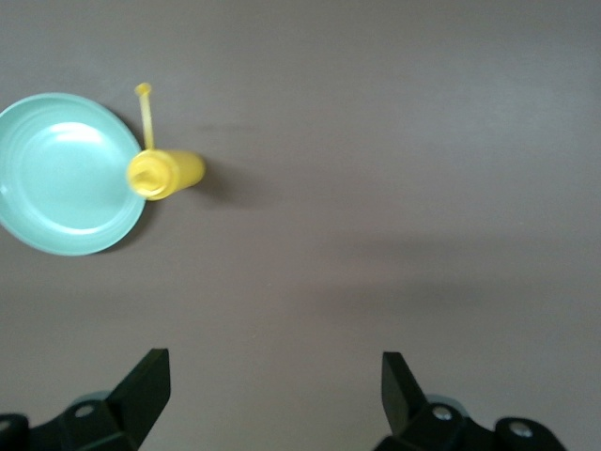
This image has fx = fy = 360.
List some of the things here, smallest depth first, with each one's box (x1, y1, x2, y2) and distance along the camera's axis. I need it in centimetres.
- yellow plastic bottle: [127, 83, 206, 200]; 33.4 cm
- turquoise plate: [0, 93, 145, 256]; 46.9 cm

